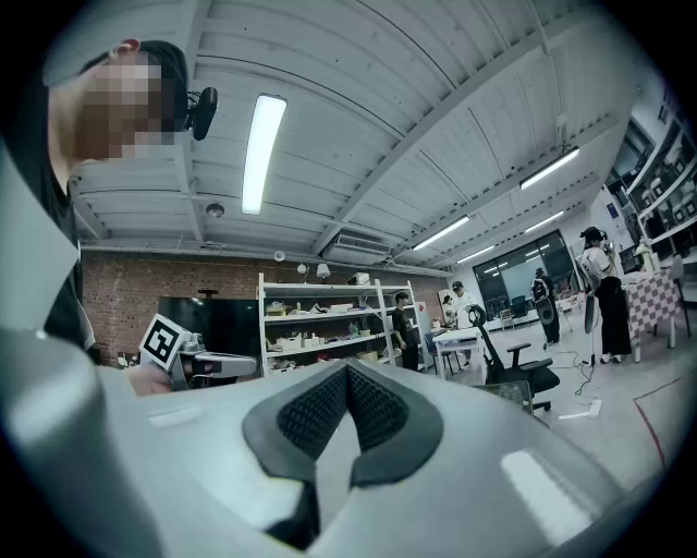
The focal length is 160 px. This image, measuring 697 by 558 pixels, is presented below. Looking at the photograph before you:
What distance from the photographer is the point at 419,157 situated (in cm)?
161.6

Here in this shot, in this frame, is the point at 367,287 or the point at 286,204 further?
the point at 367,287

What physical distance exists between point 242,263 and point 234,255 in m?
0.18

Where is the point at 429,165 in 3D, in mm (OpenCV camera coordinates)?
(1016, -1451, 1723)

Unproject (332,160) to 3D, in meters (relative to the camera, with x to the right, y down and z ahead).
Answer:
(-0.182, -1.292, 1.561)

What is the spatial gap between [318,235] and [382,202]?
4.226 feet

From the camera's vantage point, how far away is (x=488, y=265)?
4.66 meters

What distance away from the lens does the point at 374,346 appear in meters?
3.14

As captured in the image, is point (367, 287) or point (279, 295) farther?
point (367, 287)

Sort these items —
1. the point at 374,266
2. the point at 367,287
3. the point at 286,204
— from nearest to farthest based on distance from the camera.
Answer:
1. the point at 286,204
2. the point at 367,287
3. the point at 374,266

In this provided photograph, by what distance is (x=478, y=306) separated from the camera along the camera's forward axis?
1100 mm

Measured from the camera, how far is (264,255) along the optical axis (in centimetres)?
253.5

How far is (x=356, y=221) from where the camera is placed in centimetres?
271.9

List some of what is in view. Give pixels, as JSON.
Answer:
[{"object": "table", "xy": [512, 392]}]

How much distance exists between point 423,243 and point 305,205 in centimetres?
221.3

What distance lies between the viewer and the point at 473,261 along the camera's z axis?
496.6cm

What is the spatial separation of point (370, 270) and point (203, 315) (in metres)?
3.34

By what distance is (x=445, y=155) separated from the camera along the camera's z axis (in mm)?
1565
